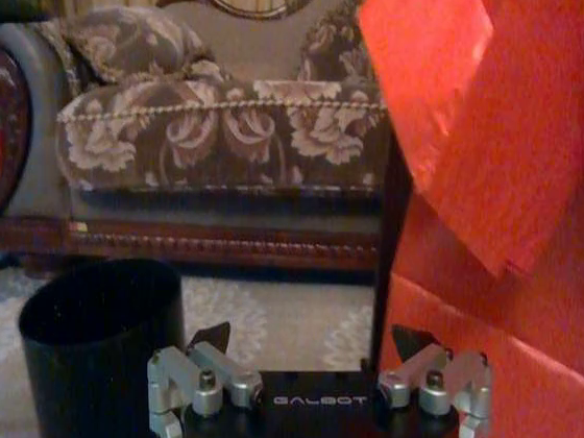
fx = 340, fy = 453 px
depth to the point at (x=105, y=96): 92 cm
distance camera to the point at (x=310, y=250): 102 cm
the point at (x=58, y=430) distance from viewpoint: 45 cm
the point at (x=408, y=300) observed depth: 24 cm
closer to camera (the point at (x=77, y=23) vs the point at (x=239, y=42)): The point at (x=77, y=23)
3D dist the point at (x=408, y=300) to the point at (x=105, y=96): 95 cm
